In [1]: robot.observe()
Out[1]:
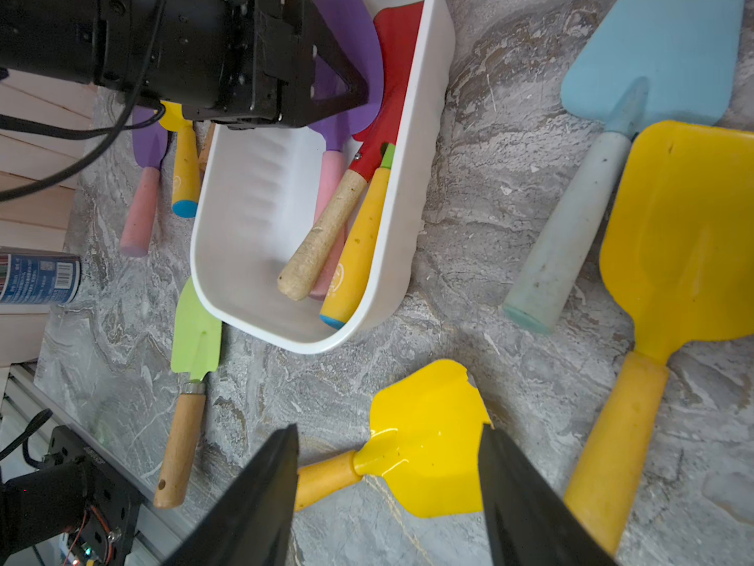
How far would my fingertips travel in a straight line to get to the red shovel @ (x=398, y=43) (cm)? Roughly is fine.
24
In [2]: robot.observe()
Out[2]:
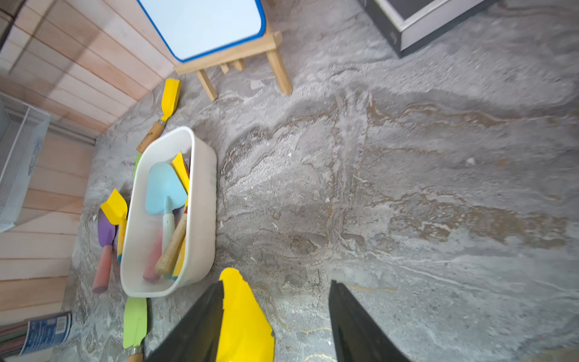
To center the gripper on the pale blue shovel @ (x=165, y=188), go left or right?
left
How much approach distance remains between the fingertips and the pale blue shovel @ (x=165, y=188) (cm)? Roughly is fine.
27
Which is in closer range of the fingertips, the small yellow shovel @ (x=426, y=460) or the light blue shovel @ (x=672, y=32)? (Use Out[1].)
small yellow shovel
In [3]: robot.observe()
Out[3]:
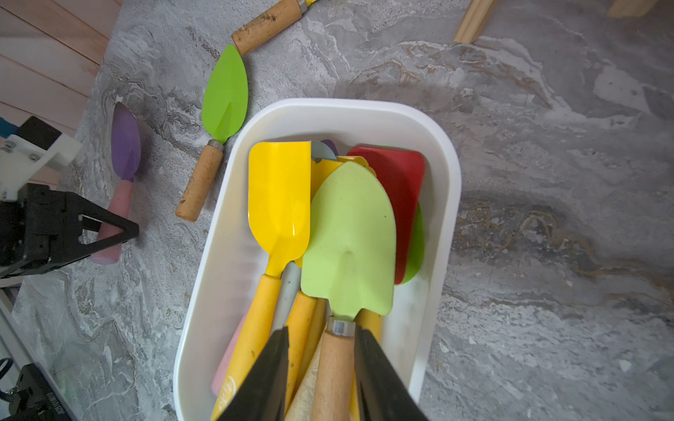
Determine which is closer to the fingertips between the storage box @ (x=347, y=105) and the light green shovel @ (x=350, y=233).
light green shovel
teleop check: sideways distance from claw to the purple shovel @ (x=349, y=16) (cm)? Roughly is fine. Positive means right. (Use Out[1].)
-3
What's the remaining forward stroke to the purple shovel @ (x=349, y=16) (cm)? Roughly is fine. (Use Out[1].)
24
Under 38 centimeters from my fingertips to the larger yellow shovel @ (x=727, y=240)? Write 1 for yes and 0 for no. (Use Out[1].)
1
